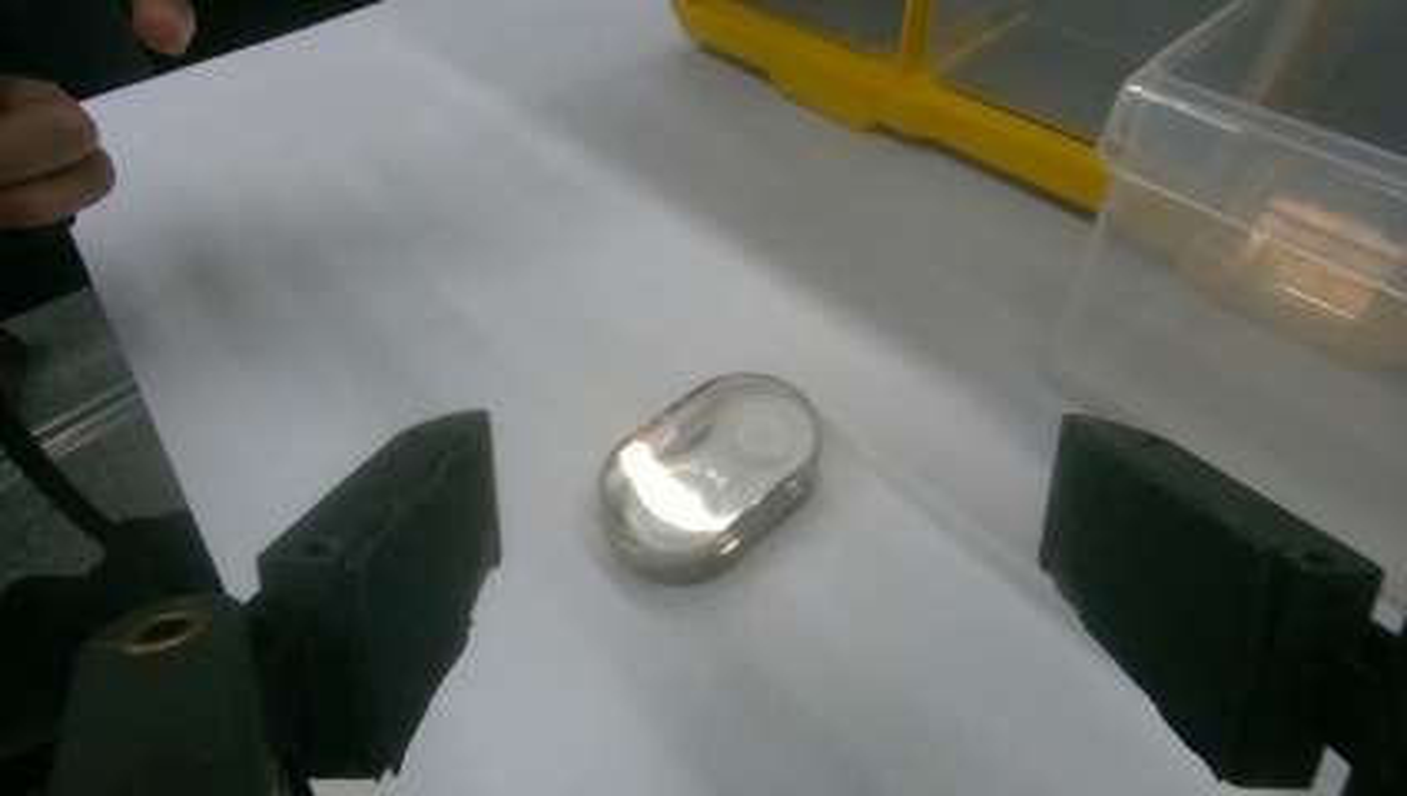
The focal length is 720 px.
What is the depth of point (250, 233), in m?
0.295
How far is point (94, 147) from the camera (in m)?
0.215
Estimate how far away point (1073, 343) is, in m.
0.198
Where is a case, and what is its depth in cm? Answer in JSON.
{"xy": [711, 472], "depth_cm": 18.2}
